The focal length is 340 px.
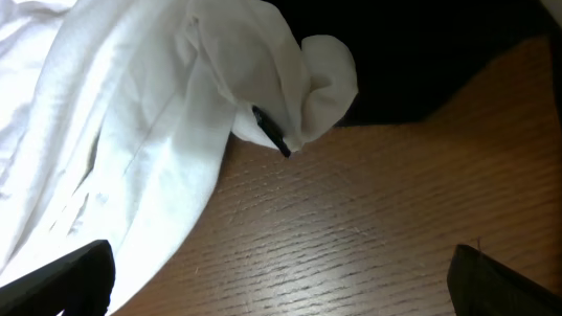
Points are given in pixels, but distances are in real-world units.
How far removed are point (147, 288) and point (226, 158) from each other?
9.1cm

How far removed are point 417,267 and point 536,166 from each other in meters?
0.07

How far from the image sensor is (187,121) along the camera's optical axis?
0.441ft

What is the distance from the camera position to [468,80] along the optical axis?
149 millimetres

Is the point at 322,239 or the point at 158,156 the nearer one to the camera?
the point at 158,156

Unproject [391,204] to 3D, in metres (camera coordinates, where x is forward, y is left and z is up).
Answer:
(0.164, -0.053, -0.022)

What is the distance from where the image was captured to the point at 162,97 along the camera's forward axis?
0.432 feet

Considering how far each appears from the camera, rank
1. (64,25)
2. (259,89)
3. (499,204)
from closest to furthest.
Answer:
(259,89), (64,25), (499,204)

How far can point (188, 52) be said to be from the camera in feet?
0.41

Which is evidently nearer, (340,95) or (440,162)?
(340,95)

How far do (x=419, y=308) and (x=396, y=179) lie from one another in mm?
65

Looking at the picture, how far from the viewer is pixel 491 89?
148 mm

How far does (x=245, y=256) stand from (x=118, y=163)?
0.263ft

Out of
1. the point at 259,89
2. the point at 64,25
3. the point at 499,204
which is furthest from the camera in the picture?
the point at 499,204

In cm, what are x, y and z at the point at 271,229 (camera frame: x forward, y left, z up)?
(17.7, 0.5, -3.7)

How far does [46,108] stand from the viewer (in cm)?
14.0

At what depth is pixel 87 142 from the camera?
0.477 feet

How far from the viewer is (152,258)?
16.3cm

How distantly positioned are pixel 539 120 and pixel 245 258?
0.504 ft

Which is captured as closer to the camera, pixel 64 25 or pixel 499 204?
pixel 64 25

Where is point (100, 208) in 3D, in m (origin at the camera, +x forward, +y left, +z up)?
(0.156, 0.083, -0.023)

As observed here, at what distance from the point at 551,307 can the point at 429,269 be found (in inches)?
4.20

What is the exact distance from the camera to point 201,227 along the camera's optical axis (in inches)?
7.28
